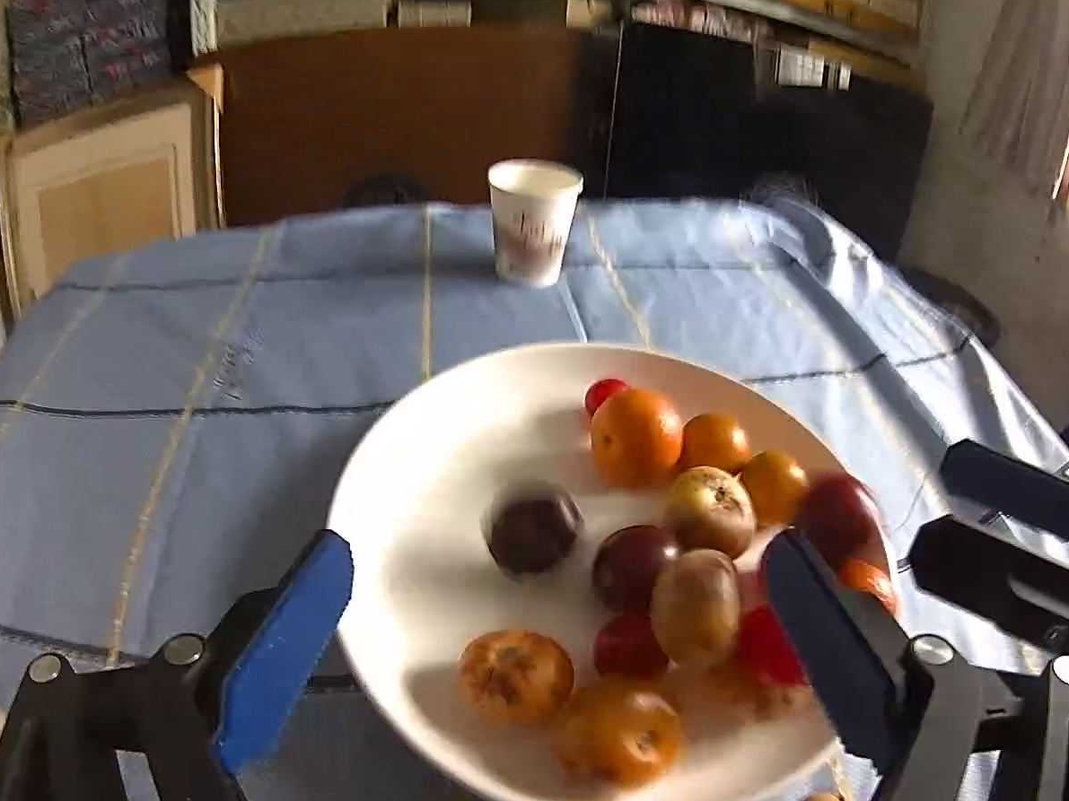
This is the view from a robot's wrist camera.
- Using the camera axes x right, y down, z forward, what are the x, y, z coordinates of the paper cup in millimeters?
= (-18, -141, 385)
